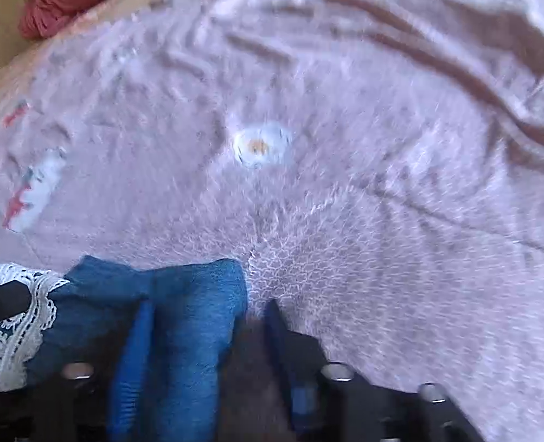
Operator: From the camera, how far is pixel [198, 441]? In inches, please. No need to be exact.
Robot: I'd estimate 3 in.
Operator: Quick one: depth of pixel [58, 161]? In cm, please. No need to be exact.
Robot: 25 cm, roughly.
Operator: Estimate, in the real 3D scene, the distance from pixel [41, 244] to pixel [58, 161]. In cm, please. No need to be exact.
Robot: Roughly 9 cm.
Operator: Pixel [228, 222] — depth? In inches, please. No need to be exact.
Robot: Its depth is about 6 in.
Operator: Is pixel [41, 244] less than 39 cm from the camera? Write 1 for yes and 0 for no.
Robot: 1
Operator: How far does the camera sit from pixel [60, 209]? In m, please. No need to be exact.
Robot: 0.21 m, roughly.
